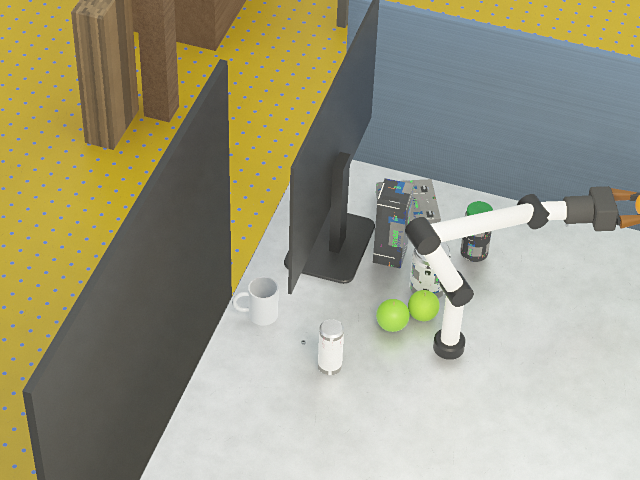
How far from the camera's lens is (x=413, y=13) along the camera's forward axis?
13.335ft

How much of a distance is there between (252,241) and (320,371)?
1411 millimetres

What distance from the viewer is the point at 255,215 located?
16.246 feet

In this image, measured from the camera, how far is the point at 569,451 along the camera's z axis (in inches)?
133.14

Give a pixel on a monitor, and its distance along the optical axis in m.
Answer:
[331,171], 3.567 m

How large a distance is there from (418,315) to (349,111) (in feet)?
1.589

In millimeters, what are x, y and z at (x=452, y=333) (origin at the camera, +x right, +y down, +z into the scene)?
(290, 205, 3501)

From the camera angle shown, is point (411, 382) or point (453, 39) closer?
point (411, 382)

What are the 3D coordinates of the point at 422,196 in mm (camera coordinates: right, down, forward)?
(247, -105, 3853)

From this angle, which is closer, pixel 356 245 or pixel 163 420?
pixel 356 245

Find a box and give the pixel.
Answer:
(392, 222)

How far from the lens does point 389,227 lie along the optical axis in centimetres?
364.8

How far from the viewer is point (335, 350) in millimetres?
3443

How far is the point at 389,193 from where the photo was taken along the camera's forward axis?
3605 millimetres

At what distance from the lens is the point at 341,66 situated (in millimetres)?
3421

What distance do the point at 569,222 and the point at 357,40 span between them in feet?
2.006

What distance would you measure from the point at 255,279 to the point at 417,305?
14.47 inches

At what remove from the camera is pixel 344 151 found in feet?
11.993

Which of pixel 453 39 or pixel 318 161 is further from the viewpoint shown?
pixel 453 39
